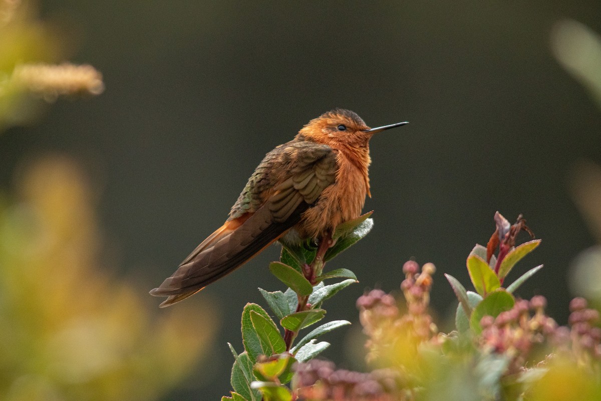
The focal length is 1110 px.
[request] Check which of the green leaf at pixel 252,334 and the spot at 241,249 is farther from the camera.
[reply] The spot at 241,249 is the farther one.
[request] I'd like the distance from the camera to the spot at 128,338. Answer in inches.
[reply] Maybe 10.6 in.
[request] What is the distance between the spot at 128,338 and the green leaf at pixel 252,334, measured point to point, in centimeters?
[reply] About 12.0 cm.
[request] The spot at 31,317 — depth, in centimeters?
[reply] The depth is 26.5 cm.
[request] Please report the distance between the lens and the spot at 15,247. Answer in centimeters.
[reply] Somewhere near 26.4 cm.
